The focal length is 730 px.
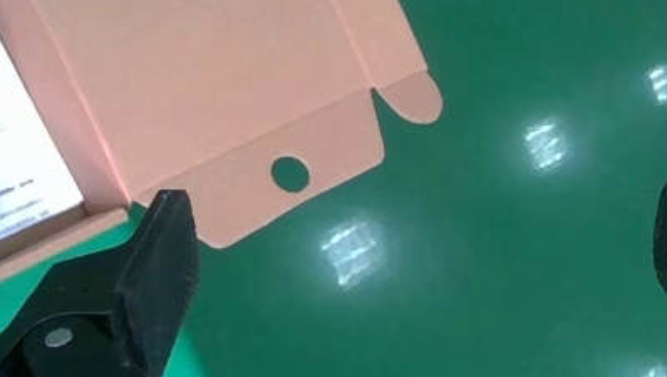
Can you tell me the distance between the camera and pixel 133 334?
11.4cm

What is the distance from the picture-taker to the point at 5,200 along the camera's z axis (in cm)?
40.7

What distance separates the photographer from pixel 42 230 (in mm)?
417

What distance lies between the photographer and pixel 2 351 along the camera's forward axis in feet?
0.337

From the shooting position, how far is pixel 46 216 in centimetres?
41.8

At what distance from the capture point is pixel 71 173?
426 millimetres
